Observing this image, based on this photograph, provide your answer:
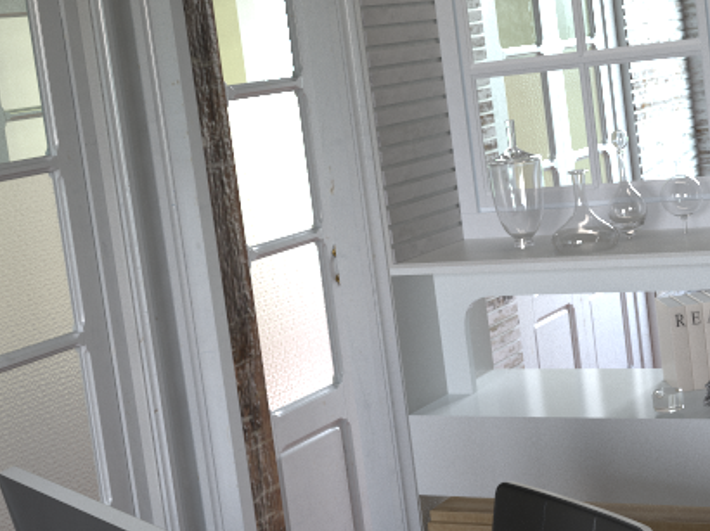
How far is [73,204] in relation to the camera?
3.61 m

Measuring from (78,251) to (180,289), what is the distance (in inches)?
11.2

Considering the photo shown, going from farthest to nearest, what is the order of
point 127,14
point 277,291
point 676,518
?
point 277,291 → point 127,14 → point 676,518

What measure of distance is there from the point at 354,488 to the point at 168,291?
106cm

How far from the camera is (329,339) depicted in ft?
14.8

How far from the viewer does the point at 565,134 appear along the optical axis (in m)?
3.57

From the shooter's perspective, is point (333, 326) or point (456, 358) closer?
point (456, 358)

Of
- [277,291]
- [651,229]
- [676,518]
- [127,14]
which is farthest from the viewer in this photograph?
[277,291]

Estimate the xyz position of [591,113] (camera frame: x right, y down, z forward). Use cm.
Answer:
(55, -35, 350)

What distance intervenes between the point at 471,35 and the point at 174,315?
3.30 ft

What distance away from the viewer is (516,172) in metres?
3.39

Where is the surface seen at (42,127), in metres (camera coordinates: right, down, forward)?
(-0.71, -0.32, 3.56)

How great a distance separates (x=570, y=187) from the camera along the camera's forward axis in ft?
11.7

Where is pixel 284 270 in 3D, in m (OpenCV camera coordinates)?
(-0.19, 0.01, 4.33)

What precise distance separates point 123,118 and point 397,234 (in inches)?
28.4

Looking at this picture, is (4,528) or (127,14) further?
(127,14)

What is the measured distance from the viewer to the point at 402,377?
351cm

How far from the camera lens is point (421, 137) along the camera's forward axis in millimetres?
3597

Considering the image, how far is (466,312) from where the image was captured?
3.61m

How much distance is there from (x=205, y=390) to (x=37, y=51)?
3.01ft

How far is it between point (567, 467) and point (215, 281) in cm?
100

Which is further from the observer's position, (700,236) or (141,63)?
(141,63)

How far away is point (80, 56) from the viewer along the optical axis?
11.9 ft
